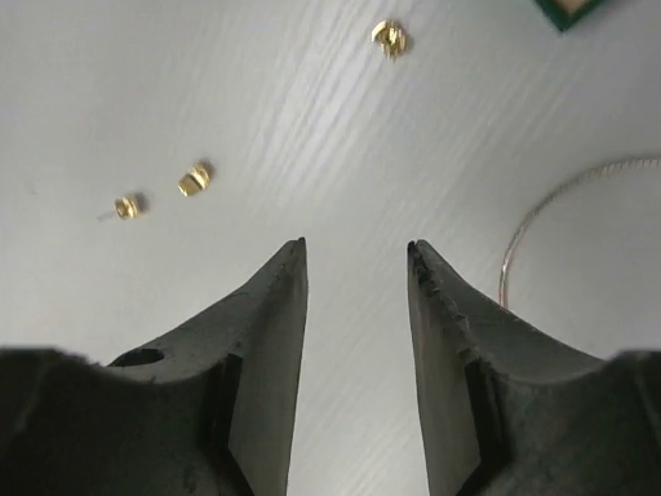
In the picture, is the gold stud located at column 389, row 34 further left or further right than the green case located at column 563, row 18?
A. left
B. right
A.
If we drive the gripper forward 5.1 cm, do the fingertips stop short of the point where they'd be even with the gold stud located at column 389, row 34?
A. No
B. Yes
B.
